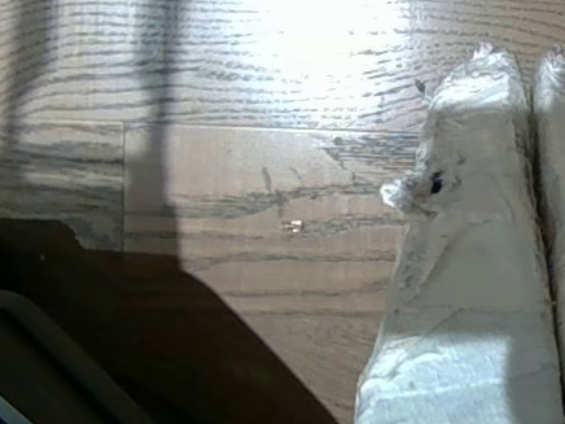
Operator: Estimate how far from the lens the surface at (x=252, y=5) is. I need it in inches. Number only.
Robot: 22.7
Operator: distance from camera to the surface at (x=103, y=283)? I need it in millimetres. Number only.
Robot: 627
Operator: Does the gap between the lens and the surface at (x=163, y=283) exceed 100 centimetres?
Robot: no
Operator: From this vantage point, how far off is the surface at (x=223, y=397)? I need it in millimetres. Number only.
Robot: 619
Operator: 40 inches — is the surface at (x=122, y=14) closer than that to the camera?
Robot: yes
